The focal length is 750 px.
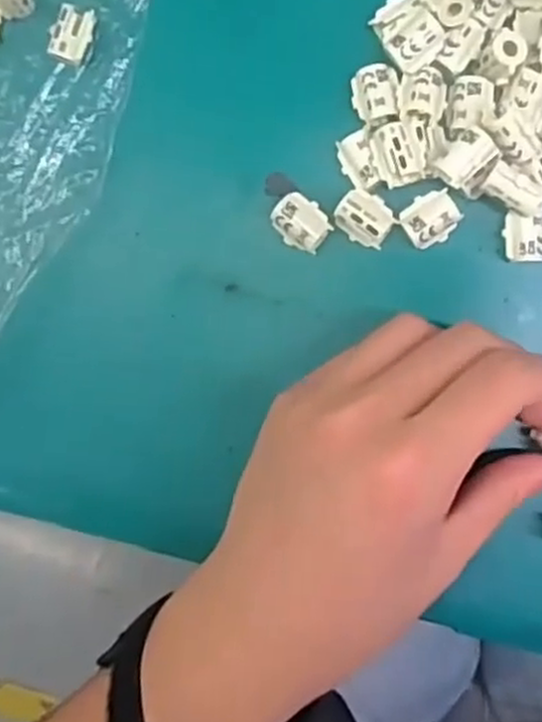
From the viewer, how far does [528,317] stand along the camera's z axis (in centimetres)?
29.2

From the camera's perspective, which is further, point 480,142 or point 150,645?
point 150,645

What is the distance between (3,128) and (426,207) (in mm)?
180

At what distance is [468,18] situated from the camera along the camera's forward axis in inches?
10.77

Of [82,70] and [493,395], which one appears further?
[82,70]

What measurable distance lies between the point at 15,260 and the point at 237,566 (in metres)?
0.147

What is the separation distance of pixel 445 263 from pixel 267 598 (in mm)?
142

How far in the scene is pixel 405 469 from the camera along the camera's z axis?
23.4 cm

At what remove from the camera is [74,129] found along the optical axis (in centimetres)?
31.3

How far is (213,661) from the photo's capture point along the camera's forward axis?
289mm

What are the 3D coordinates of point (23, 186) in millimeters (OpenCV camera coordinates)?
(-103, -73, 316)

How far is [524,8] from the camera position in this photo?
10.65 inches

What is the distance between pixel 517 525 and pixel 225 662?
0.121 metres

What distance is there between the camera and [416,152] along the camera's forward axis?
0.276m

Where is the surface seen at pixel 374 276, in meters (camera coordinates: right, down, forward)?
(0.042, -0.034, 0.300)

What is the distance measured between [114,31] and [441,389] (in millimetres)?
200

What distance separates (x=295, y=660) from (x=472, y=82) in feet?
0.731

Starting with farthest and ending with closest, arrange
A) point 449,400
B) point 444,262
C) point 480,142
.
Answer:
1. point 444,262
2. point 480,142
3. point 449,400

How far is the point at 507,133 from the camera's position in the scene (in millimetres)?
265

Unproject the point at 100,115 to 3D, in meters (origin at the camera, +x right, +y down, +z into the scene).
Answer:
(-0.071, -0.103, 0.311)

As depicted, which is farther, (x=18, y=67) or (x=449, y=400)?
(x=18, y=67)

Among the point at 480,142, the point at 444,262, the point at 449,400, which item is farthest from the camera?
the point at 444,262

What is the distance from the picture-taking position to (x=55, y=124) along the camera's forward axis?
313 millimetres
